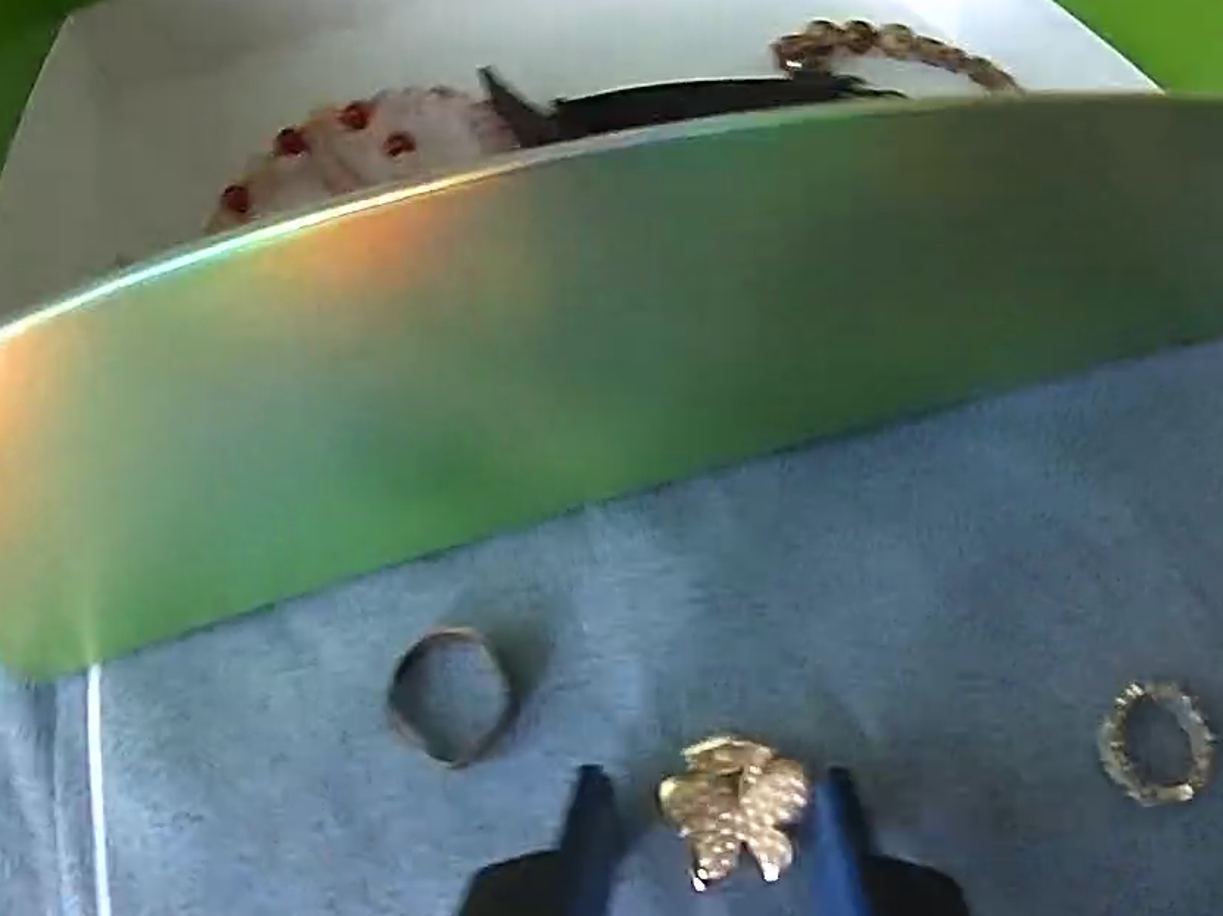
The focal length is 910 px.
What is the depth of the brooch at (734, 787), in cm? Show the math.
Physical size ≈ 1.9 cm
Edge pixels: (727, 735), (744, 860)
Apparent size = √((744 − 727)² + (860 − 735)²) = 126 px
Distance from the camera = focal length × physical size ÷ apparent size = 910 × 1.9 ÷ 126 = 13.7 cm
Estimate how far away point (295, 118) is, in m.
0.214
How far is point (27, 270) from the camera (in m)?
0.147
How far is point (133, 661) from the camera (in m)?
0.135
